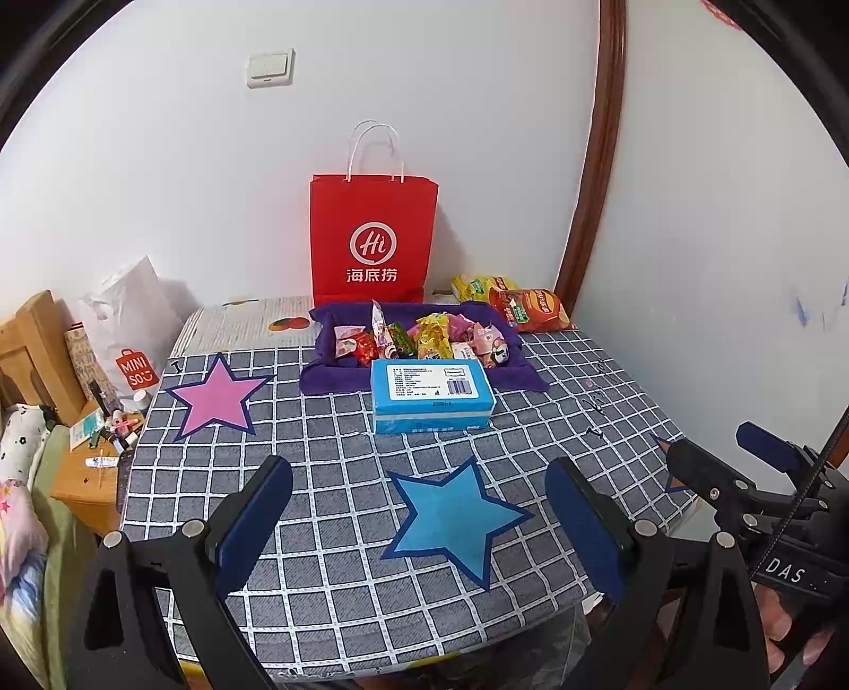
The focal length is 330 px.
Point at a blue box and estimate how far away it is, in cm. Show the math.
Position in the image: (414, 394)
Endpoints: (372, 397), (492, 391)
Apparent span = √((492 - 372)² + (397 - 391)²) = 120 px
True span ≈ 15.7 cm
Depth = focal length × true span / apparent span = 330 × 15.7 / 120 = 43.2 cm
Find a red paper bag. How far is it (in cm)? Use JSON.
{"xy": [370, 224], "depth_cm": 53.1}
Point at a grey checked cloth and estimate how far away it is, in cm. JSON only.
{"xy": [319, 609], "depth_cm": 23.1}
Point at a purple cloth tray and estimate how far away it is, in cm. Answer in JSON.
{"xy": [325, 374], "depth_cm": 45.4}
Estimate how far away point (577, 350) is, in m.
0.649
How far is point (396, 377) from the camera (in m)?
0.424
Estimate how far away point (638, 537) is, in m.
0.063
